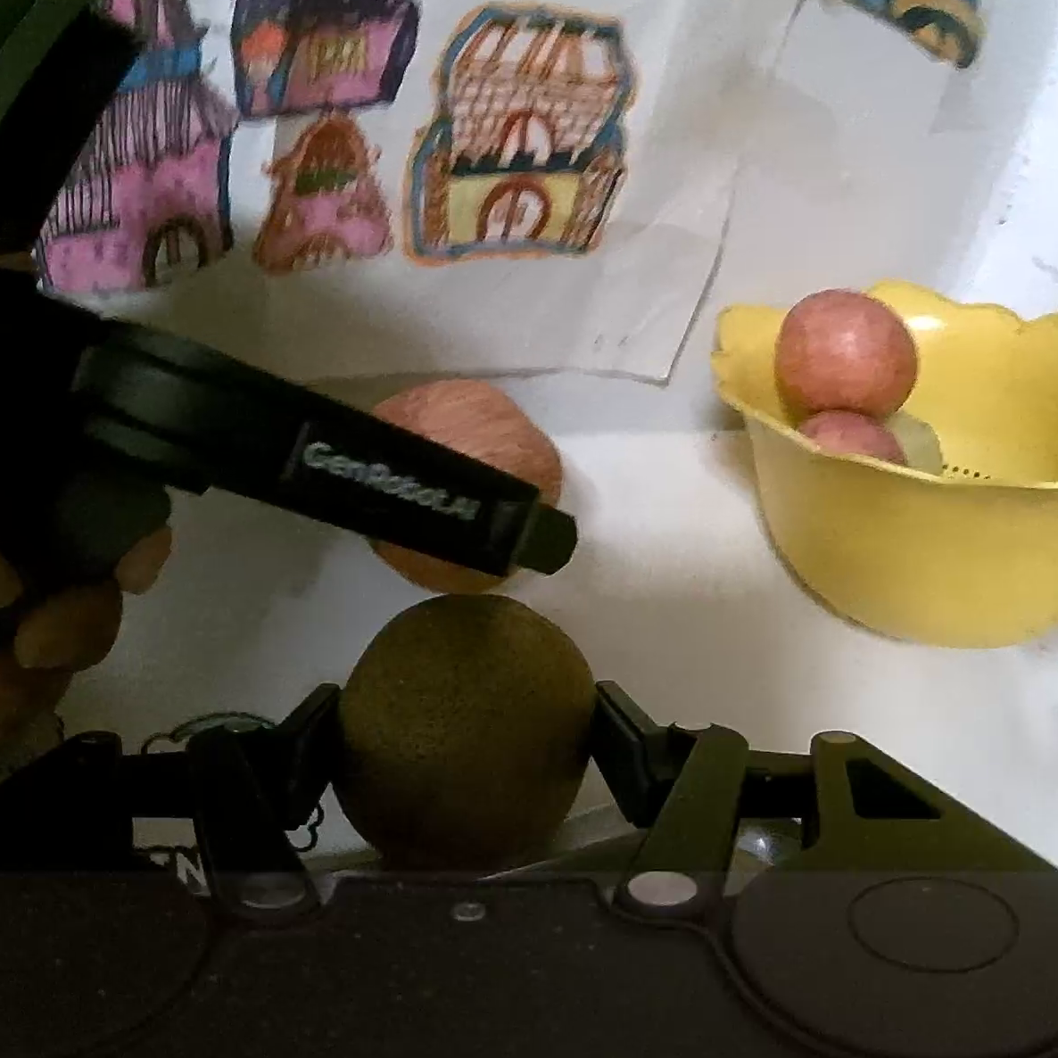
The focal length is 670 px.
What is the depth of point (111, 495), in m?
0.118
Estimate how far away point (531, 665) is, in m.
0.120
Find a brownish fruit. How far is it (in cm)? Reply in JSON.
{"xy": [467, 709], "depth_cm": 11.3}
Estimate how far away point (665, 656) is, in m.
0.225
